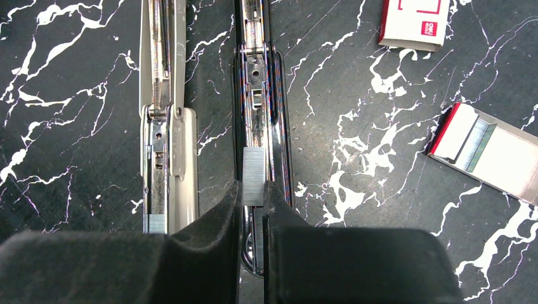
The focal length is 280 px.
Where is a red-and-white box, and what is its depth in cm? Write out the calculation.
Pixel: (413, 18)
Opposite edges: (382, 18), (446, 26)
Span in pixels = sqrt((446 - 382)**2 + (26 - 18)**2) = 64 px
Actual span ~ 4.1 cm
Distance from the camera = focal length * actual span / span in pixels = 280 * 4.1 / 64 = 17.9 cm
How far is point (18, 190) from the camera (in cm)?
20.7
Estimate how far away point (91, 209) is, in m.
0.203
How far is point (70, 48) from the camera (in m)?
0.206
